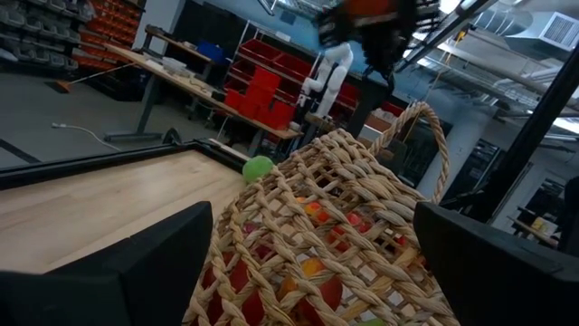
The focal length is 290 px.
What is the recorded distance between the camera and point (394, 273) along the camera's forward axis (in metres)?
0.150

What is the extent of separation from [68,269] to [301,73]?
4.047 meters

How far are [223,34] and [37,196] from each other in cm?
438.0

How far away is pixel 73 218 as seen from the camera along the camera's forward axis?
0.356 meters

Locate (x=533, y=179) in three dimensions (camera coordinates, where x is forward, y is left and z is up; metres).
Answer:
(4.198, -3.499, -0.200)

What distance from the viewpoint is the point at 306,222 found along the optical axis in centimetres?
18.5

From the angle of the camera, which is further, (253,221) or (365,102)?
(365,102)

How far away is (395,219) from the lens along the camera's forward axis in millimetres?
168

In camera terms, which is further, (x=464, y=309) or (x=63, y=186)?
(x=63, y=186)

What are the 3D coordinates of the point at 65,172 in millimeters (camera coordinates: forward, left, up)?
(423, 330, -10)

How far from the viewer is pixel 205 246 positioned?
10.0cm

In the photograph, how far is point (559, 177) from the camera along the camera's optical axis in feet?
13.425

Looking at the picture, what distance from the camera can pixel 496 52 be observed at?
141.79 inches

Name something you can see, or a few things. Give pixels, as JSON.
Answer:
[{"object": "basket", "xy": [344, 225]}]

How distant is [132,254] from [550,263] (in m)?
0.091

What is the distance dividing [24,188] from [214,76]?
3869 millimetres

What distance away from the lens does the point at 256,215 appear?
210mm

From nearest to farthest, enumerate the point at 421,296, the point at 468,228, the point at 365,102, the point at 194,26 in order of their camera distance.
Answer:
the point at 468,228, the point at 421,296, the point at 365,102, the point at 194,26
